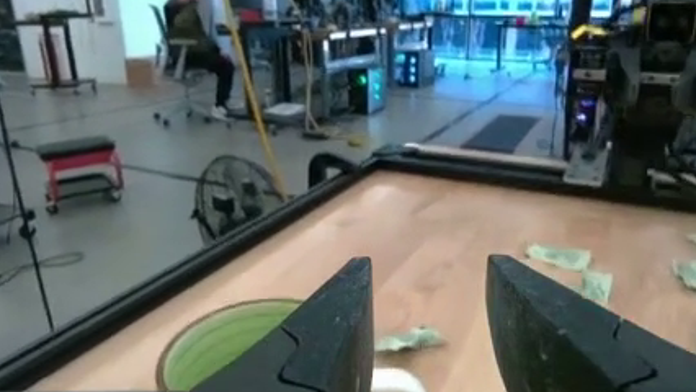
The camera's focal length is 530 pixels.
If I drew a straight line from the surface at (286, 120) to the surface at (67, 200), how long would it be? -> 6.2 ft
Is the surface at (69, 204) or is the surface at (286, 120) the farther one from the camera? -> The surface at (286, 120)
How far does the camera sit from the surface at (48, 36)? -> 17.3 ft
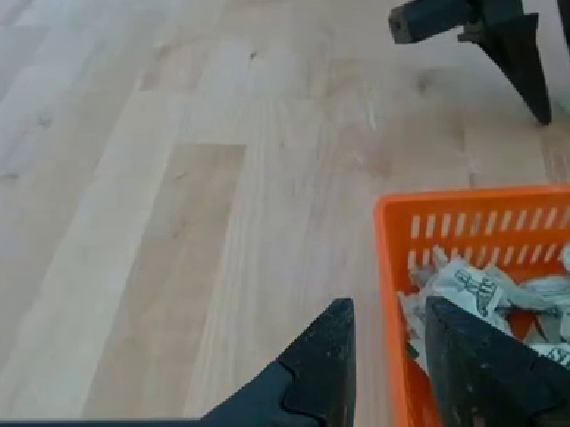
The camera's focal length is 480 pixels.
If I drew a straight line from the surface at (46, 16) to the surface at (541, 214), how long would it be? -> 1.4 ft
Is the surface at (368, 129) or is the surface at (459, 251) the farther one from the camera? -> The surface at (368, 129)
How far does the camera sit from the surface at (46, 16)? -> 1.4 ft
